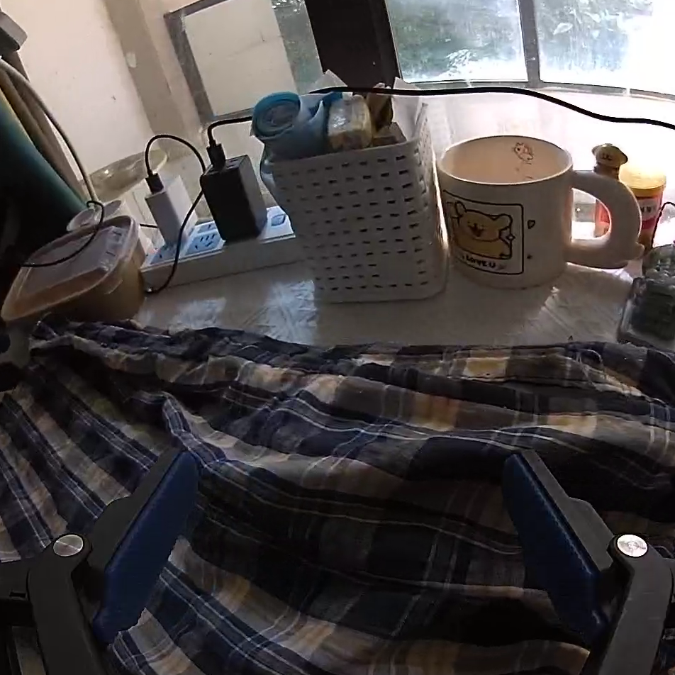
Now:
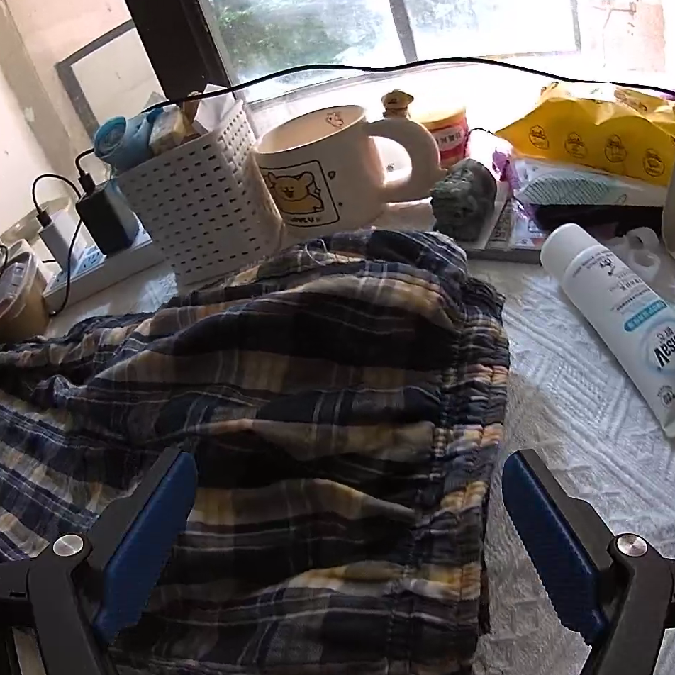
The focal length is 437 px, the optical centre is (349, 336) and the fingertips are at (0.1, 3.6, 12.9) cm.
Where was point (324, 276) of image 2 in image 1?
[605, 411]
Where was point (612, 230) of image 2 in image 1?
out of view
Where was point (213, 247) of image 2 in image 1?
[373, 270]
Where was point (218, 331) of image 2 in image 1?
[473, 459]
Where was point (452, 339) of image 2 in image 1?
out of view
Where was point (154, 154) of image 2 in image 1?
[331, 150]
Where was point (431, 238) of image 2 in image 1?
out of view
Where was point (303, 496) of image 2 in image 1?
[540, 655]
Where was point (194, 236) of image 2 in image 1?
[355, 253]
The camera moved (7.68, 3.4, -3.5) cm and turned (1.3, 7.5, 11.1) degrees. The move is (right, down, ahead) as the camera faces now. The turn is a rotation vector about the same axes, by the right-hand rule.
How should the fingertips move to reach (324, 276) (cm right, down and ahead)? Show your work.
In image 1: (605, 411)
Lens distortion: too large to triangulate
Depth by eye ≈ 16.0 cm
Right of the camera = (x − centre x) × depth ÷ focal length = (324 − 349) × 16.0 ÷ 437 = -0.9 cm
Down from the camera = (y − centre y) × depth ÷ focal length = (276 − 336) × 16.0 ÷ 437 = -2.2 cm
From the fingertips = (right, down, depth) − fingertips = (-0.9, -2.2, 16.0) − (0.1, 3.6, 12.9) = (-1.0, -5.8, 3.1) cm
Is that point where the fingertips would close? no
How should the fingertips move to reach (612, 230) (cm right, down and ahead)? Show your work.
In image 1: out of view, so can't triangulate
Depth by eye ≈ 22.9 cm
Right of the camera ≈ 16.2 cm
Down from the camera ≈ -6.6 cm
From the fingertips = (right, down, depth) − fingertips = (16.2, -6.6, 22.9) − (0.1, 3.6, 12.9) = (16.1, -10.2, 10.0) cm
Is that point where the fingertips would close? no
